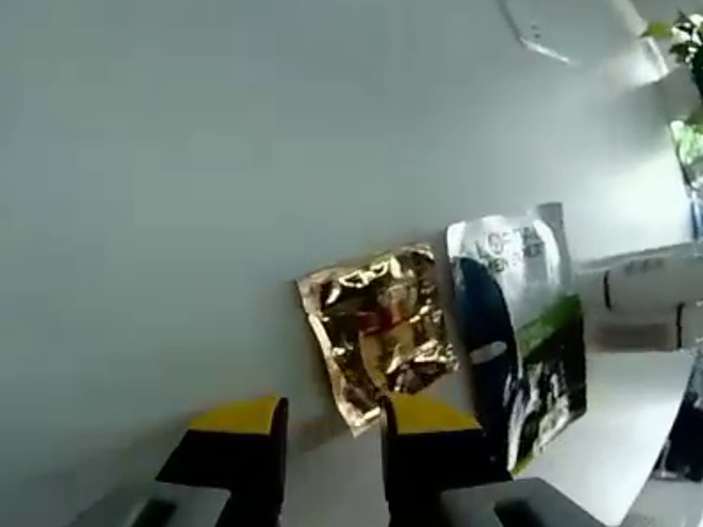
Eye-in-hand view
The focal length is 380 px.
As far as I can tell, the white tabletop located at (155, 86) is 10.9 centimeters from the camera.
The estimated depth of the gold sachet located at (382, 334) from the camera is 14.4 centimeters.
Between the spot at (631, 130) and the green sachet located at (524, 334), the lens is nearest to the green sachet located at (524, 334).
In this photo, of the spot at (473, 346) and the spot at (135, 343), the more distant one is the spot at (473, 346).
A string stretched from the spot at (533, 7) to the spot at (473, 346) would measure 33.3 centimeters.
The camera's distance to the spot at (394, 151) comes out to 15.9 centimeters.
